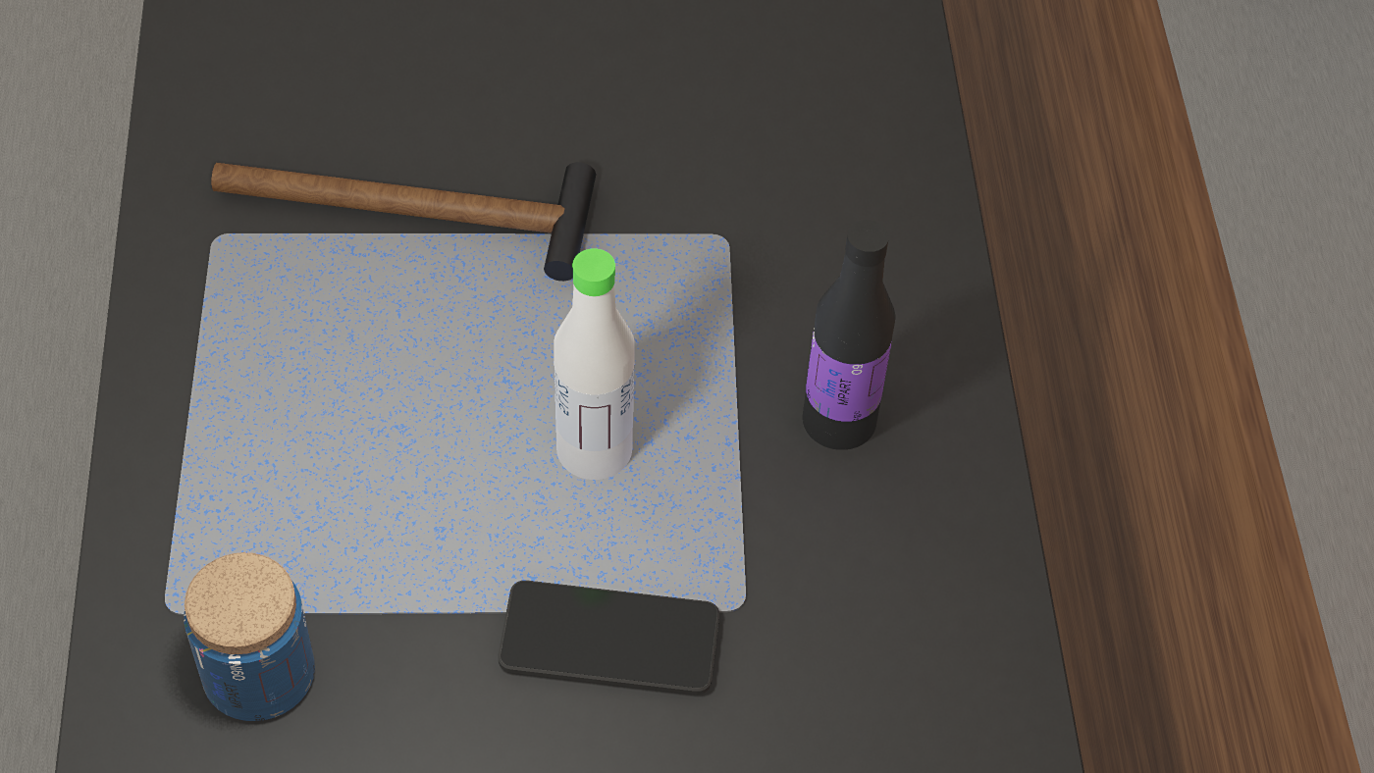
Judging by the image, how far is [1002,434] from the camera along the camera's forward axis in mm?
1763

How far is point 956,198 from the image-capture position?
1907mm

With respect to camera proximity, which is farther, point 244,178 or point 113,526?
point 244,178

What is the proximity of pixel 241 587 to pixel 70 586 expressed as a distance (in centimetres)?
104.6

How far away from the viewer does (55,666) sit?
7.987 ft

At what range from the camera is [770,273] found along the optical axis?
1.852 metres

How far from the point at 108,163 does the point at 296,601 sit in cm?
147.6

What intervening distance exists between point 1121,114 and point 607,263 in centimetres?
53.5

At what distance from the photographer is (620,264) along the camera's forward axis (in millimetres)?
1849

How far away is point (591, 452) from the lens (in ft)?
5.547

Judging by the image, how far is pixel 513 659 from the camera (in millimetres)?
1617

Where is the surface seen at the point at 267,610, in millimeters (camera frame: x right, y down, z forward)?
(-290, 155, 1518)

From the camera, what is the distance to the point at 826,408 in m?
1.709

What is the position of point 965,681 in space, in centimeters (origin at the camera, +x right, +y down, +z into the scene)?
(20.7, 21.9, 163.1)

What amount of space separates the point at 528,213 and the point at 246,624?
488 millimetres

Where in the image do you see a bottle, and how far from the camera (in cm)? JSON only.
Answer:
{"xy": [594, 374], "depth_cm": 160.9}

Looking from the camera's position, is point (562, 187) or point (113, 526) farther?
point (562, 187)

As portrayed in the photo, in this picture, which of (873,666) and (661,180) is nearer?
(873,666)

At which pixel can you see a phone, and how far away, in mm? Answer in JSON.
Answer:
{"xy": [609, 637], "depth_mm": 1631}
